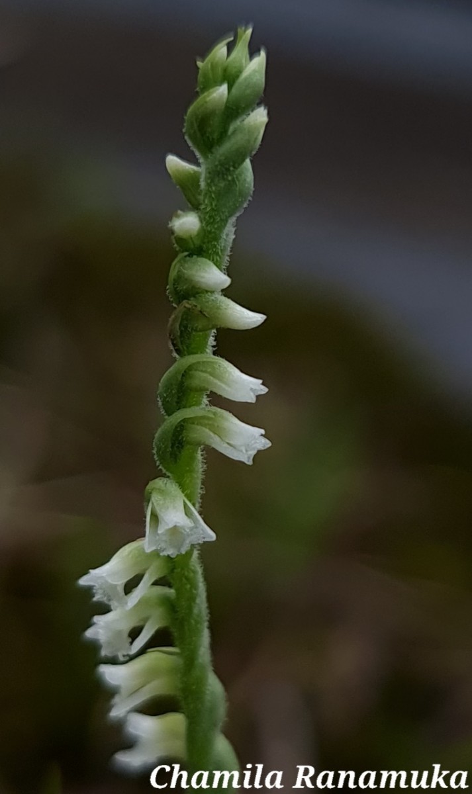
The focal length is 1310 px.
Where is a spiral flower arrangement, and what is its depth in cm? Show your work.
Position in the image: (179, 444)
Edges: (146, 767), (246, 28)
Size in the image = √((246 − 146)² + (767 − 28)²) = 746 px
Physical size ≈ 4.9 cm
Distance from the camera = focal length × physical size / size in the image = 1310 × 4.9 / 746 = 8.6 cm
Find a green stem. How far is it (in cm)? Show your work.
Position in the image: (190, 564)
Edges: (194, 771), (202, 187)
Size in the image = √((202 − 194)² + (771 − 187)²) = 584 px
Physical size ≈ 4.1 cm
Distance from the camera = focal length × physical size / size in the image = 1310 × 4.1 / 584 = 9.2 cm
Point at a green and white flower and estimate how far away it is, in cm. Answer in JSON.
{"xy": [123, 573], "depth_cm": 9.0}
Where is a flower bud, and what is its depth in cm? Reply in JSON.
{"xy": [206, 435], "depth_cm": 8.6}
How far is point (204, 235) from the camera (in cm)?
8.5
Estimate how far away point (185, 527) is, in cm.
8.5
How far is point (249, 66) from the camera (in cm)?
8.4
